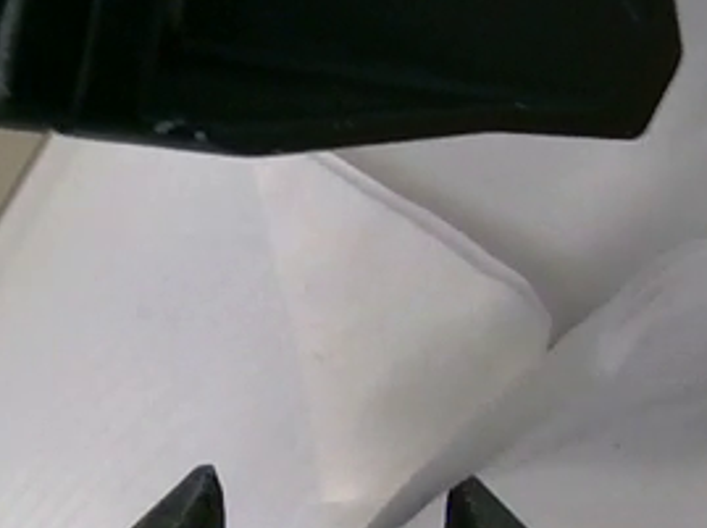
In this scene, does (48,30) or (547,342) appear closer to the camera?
(48,30)

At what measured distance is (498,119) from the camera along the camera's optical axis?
0.375 ft

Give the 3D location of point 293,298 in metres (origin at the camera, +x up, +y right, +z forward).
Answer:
(-0.007, -0.013, 0.214)

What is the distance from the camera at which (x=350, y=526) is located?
0.21 metres

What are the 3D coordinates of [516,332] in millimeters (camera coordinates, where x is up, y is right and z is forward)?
(-13, 31, 194)

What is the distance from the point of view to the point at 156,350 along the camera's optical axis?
9.01 inches

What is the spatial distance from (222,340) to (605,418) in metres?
0.08

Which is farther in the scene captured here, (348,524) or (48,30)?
(348,524)

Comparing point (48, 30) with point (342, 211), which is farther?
point (342, 211)

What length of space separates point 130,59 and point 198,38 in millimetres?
13

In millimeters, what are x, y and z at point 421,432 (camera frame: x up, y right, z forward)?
(-34, 13, 202)

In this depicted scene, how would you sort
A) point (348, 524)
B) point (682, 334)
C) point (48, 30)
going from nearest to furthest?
point (48, 30) < point (682, 334) < point (348, 524)

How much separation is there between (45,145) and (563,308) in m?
0.13

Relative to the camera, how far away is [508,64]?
11.3 centimetres

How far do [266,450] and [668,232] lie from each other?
0.09 meters

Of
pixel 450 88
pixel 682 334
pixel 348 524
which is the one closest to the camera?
pixel 450 88

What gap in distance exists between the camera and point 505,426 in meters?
0.20

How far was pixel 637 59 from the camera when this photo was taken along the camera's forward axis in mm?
123

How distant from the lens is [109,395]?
0.769 ft

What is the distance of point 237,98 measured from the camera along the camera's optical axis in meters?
0.09

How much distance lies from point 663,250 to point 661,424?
31mm

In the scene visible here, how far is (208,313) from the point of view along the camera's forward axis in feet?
0.73
